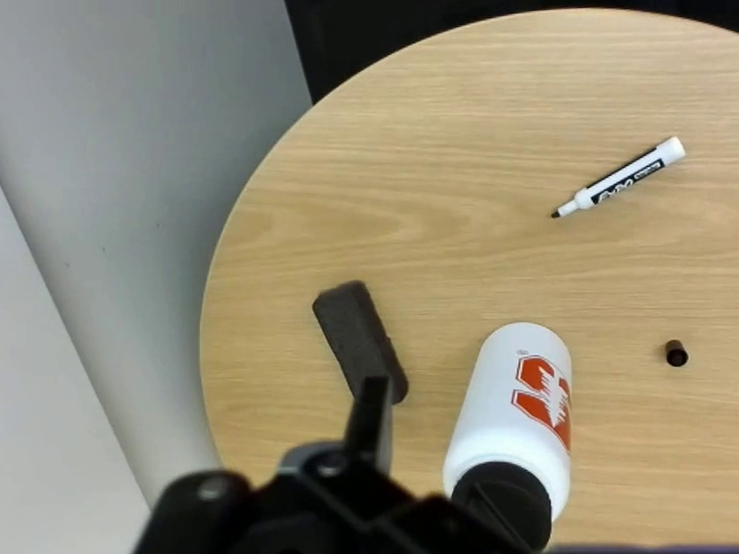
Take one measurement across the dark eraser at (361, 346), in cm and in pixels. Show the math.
Real span ≈ 5.4 cm
Edges: (336, 358), (387, 335)
Span in pixels = sqrt((387 - 336)^2 + (358 - 335)^2) = 56 px
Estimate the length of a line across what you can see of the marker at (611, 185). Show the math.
Real span ≈ 11.6 cm
Edges: (555, 218), (681, 145)
Span in pixels = sqrt((681 - 555)^2 + (218 - 145)^2) = 146 px
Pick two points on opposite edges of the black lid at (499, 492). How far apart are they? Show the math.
Real span ≈ 6.3 cm
Edges: (467, 471), (551, 526)
Span in pixels = sqrt((551 - 467)^2 + (526 - 471)^2) = 100 px
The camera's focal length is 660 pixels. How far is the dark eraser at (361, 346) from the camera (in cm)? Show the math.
Depth = focal length * real span / span in pixels = 660 * 5.4 / 56 = 63.6 cm
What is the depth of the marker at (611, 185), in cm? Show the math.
Depth = focal length * real span / span in pixels = 660 * 11.6 / 146 = 52.4 cm
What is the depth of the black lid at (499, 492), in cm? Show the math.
Depth = focal length * real span / span in pixels = 660 * 6.3 / 100 = 41.6 cm
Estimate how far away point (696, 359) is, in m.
0.611
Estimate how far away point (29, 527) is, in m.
0.528
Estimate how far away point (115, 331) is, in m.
0.657
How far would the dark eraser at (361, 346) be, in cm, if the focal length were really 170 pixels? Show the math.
Depth = focal length * real span / span in pixels = 170 * 5.4 / 56 = 16.4 cm
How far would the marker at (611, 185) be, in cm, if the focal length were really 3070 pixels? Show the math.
Depth = focal length * real span / span in pixels = 3070 * 11.6 / 146 = 243.9 cm
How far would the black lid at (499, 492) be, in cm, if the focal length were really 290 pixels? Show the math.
Depth = focal length * real span / span in pixels = 290 * 6.3 / 100 = 18.3 cm
